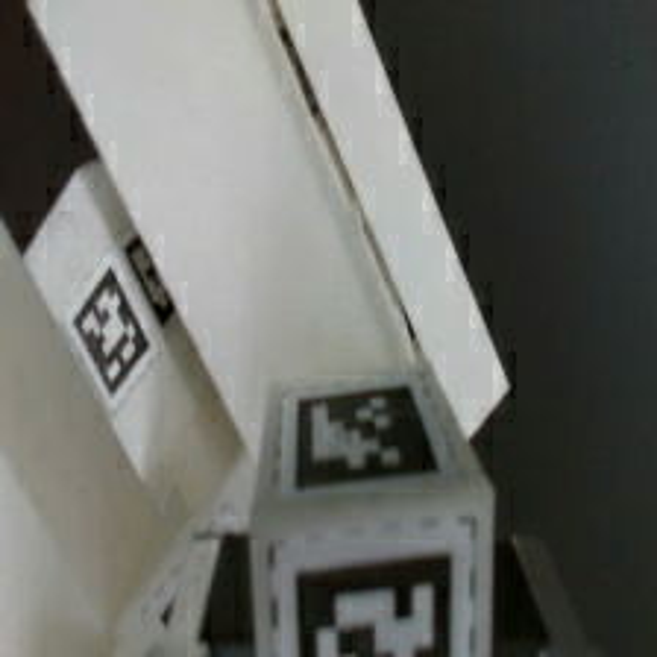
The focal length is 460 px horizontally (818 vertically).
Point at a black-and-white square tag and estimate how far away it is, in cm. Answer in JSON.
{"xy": [394, 608], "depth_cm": 5.9}
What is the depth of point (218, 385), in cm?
9.3
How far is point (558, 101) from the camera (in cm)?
17.8
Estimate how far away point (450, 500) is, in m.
0.058
